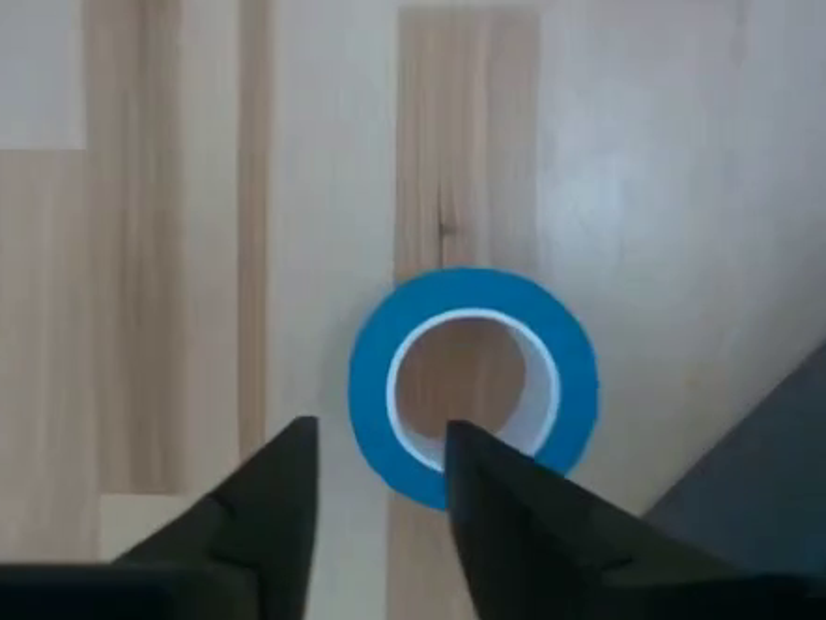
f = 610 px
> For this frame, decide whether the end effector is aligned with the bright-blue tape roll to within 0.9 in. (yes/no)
No
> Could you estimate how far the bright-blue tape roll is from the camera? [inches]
5.8
